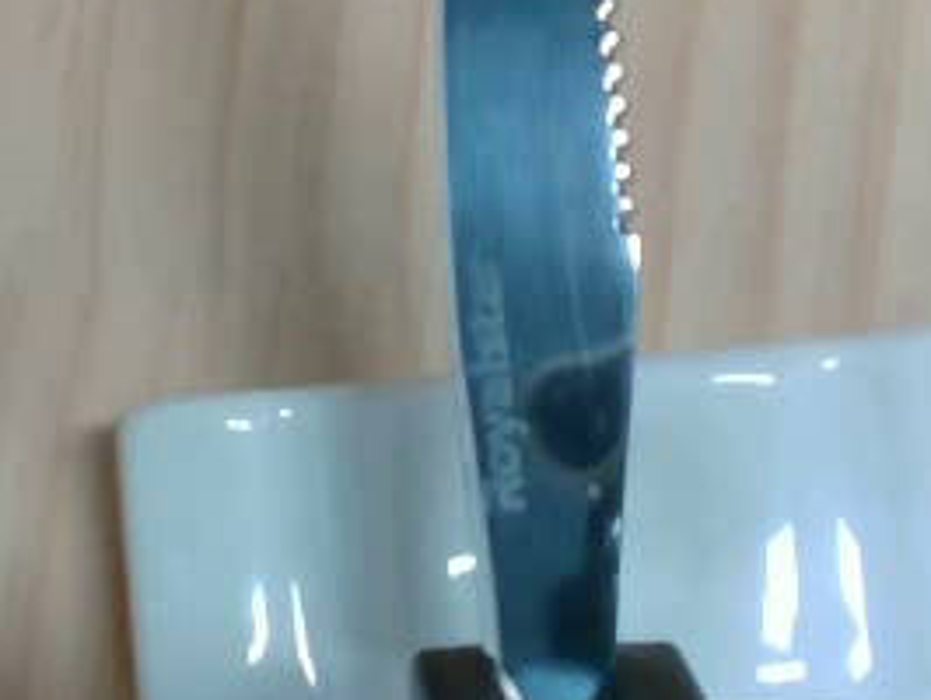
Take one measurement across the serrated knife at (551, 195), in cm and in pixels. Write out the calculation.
Physical size ≈ 1.4 cm
Edge pixels: (451, 202), (626, 191)
Size in the image = sqrt((626 - 451)^2 + (202 - 191)^2) = 175 px
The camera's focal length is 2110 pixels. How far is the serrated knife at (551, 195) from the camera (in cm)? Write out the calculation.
Depth = focal length * physical size / size in the image = 2110 * 1.4 / 175 = 16.9 cm
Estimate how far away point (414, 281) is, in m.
0.250
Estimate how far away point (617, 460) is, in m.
0.182
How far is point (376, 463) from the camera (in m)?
0.225
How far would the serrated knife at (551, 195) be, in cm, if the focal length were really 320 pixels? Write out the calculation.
Depth = focal length * physical size / size in the image = 320 * 1.4 / 175 = 2.6 cm
